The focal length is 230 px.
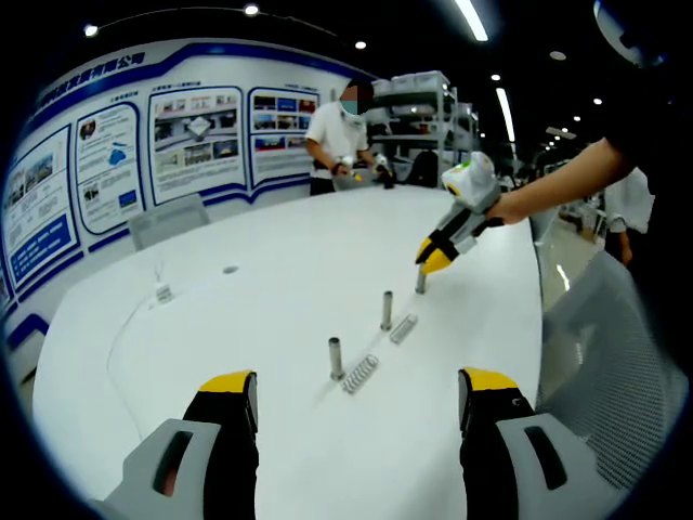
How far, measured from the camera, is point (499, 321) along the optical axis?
0.304m

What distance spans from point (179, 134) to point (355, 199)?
1.725m

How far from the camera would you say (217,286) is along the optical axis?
16.29 inches

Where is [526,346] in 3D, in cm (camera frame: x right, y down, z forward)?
(25.1, 11.7, 24.7)

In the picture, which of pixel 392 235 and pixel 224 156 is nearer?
pixel 392 235

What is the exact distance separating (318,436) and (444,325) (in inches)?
8.98

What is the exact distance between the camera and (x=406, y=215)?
0.879 metres

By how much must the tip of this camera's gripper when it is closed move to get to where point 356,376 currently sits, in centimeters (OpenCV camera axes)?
(0.0, 6.4, 11.8)

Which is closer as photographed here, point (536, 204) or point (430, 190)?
point (536, 204)

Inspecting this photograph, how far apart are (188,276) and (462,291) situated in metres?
0.600

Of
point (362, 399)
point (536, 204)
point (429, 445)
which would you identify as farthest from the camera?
point (536, 204)

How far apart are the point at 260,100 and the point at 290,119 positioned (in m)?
0.458

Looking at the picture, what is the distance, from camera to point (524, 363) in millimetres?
222

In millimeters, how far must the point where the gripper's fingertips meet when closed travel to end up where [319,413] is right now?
126

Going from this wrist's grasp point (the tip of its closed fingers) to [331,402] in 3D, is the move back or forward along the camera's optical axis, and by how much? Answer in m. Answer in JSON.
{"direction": "forward", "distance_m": 0.092}

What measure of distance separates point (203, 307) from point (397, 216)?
72.5 centimetres

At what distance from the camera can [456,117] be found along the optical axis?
2.208 m

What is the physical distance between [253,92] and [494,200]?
2.502 m

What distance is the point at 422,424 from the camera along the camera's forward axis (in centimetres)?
17.9

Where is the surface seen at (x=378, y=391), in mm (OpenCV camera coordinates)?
(27, 136, 219)

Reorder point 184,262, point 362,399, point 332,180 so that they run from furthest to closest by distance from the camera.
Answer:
1. point 332,180
2. point 184,262
3. point 362,399

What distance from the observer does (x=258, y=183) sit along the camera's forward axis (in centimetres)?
216.0

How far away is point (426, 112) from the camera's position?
2838mm

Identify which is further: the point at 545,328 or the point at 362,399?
the point at 545,328

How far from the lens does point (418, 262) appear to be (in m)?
0.376

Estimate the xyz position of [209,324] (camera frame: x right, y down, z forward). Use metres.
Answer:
(-0.232, 0.095, 0.309)

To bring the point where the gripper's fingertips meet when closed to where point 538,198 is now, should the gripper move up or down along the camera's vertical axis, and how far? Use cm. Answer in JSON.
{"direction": "up", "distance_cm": 16.4}
